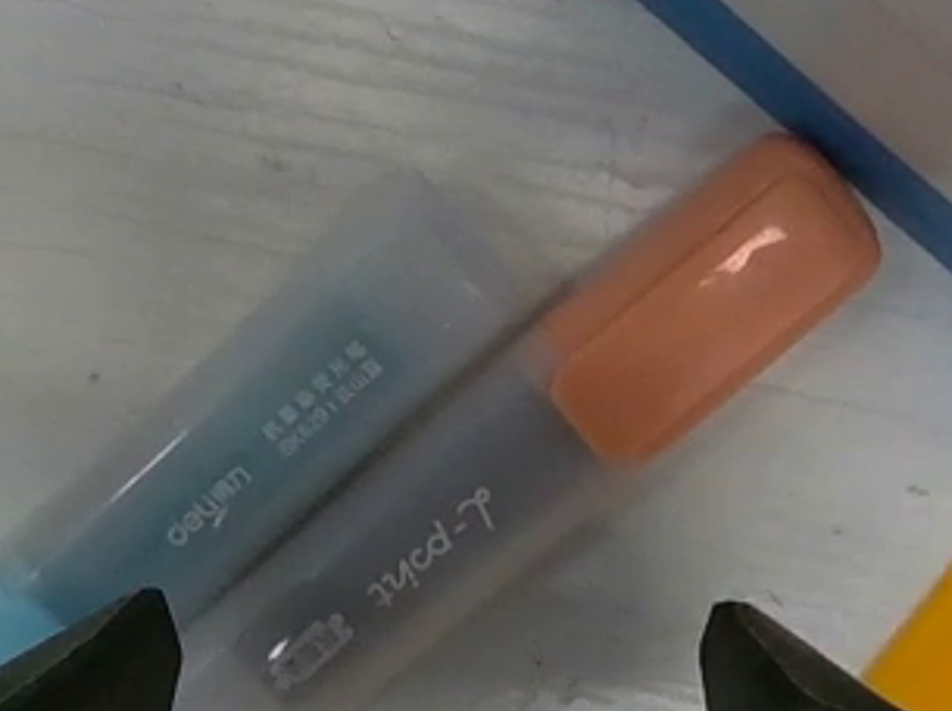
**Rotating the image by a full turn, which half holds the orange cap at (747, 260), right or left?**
Right

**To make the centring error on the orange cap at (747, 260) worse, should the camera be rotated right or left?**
Left

